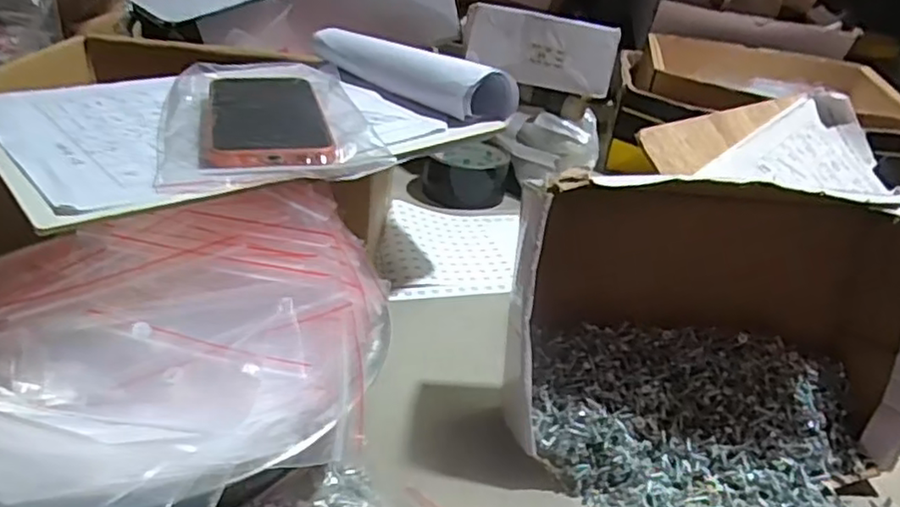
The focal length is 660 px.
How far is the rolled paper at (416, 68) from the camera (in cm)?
55.8
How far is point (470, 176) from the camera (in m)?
0.70
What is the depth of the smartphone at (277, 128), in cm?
45.3
